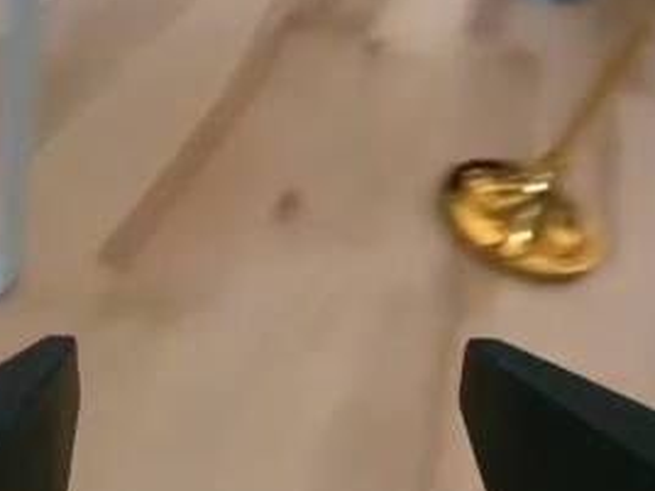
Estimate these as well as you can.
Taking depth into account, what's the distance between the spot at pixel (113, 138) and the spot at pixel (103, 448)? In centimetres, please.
12.4 cm

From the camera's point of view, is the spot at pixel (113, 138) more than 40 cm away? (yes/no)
No

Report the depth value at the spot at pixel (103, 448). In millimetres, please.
203 mm

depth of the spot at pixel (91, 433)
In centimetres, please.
20.4 cm

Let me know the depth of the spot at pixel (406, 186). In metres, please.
0.310 m

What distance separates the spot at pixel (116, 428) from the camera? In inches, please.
8.1 in

